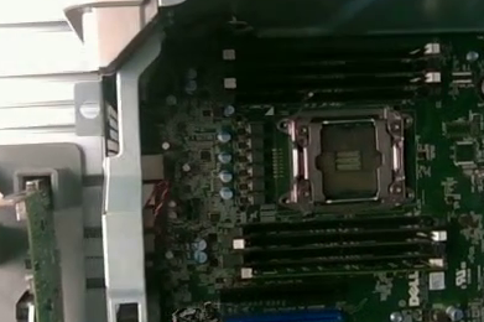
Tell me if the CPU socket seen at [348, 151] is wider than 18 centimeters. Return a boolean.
false

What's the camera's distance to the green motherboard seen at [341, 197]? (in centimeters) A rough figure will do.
around 36 centimeters

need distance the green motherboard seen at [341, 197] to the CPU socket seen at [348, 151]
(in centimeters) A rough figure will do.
around 3 centimeters

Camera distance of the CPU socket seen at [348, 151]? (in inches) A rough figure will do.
around 14 inches

